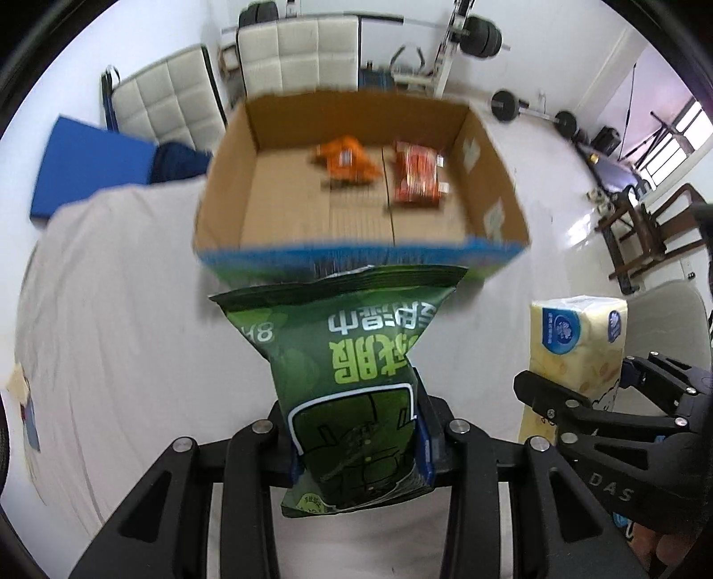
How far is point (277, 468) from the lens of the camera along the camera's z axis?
0.204ft

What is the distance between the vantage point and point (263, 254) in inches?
8.56

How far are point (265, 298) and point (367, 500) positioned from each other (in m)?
0.078

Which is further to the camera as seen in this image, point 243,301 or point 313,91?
point 313,91

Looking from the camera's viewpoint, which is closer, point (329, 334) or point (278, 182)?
point (329, 334)

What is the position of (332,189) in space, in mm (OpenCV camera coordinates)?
(-41, -152, 360)

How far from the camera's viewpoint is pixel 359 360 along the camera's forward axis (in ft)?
0.236

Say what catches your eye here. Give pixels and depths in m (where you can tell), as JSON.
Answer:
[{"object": "open brown cardboard box", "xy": [356, 258]}, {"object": "crinkly green foil snack bag", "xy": [351, 379], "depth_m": 0.070}]

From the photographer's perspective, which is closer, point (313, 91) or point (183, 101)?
point (313, 91)

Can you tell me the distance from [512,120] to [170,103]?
2127 millimetres

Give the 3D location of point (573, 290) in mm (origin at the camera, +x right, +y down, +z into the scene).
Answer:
(1108, -42, 1117)

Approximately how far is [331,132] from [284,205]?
0.471 feet

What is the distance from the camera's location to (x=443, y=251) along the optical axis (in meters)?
0.241

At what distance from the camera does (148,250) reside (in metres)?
0.310

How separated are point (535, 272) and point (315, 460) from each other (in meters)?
0.398

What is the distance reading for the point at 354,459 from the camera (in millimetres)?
73

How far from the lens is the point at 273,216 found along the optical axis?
341 millimetres

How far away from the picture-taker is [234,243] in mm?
302
